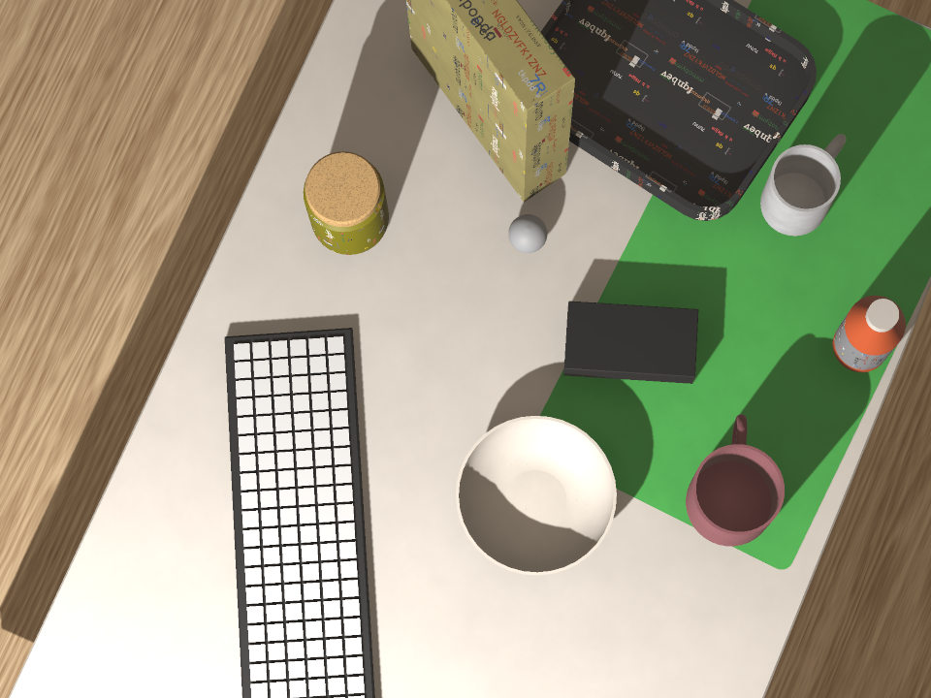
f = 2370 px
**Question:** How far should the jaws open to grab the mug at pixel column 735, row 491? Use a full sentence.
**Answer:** Measured across, the mug at pixel column 735, row 491 comes to 0.09 m.

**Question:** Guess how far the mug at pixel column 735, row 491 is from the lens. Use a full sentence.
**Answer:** Looking through the camera, the mug at pixel column 735, row 491 is about 2.37 m away.

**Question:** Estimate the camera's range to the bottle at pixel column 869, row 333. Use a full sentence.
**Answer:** From the lens, the bottle at pixel column 869, row 333 is about 2.28 m away.

